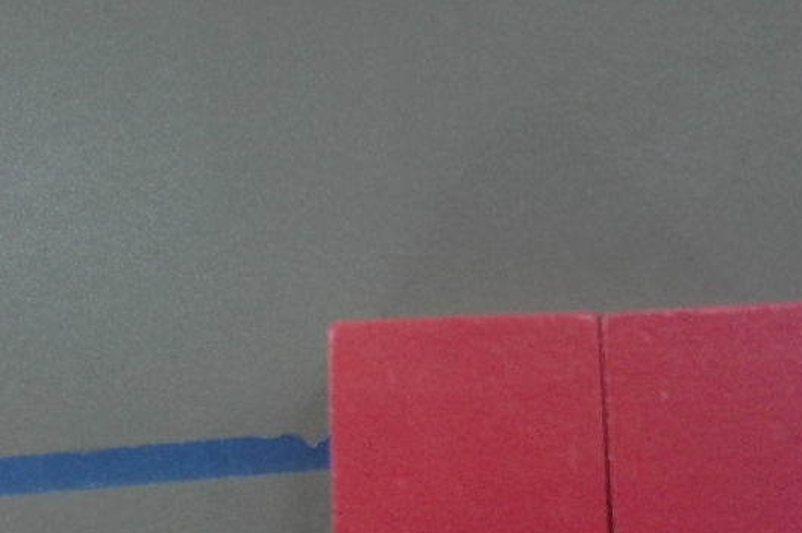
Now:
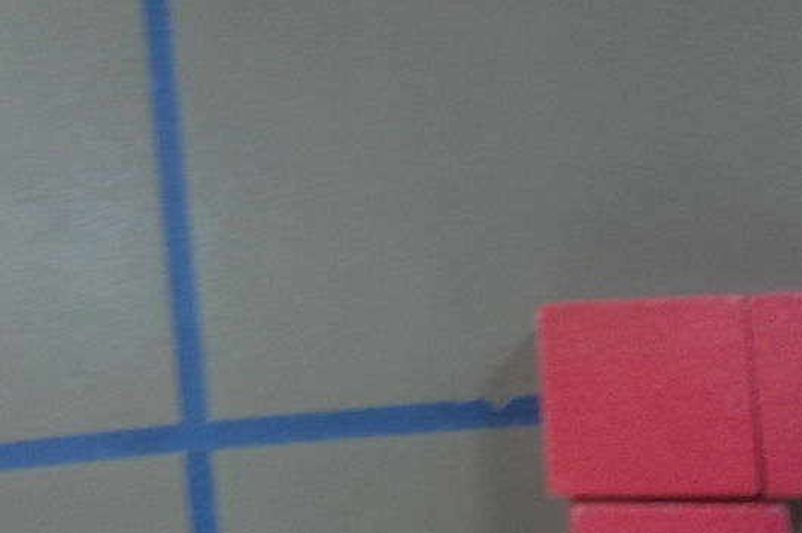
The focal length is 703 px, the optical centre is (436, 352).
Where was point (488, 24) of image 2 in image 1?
out of view
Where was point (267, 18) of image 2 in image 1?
out of view
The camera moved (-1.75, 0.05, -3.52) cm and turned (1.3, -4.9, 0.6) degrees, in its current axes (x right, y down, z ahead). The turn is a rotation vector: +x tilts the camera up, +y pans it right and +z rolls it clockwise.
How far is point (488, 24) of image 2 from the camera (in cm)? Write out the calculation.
Same point in image 1: out of view, so can't triangulate
Depth by eye ≈ 22.3 cm
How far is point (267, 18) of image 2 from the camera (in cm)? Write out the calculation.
Same point in image 1: out of view, so can't triangulate
Depth by eye ≈ 22.9 cm
